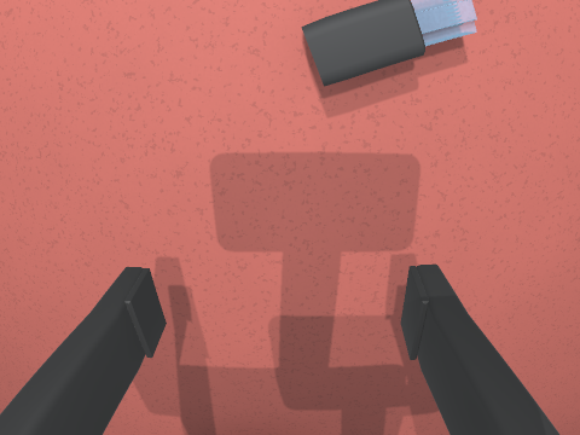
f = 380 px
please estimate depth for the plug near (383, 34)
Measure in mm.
About 75 mm.
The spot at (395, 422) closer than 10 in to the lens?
Yes
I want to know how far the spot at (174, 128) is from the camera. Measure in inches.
Maybe 4 in.
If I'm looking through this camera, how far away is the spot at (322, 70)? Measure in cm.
I'd say 8 cm.
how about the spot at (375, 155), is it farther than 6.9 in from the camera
No
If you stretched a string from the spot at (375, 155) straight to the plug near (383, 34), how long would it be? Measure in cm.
4 cm
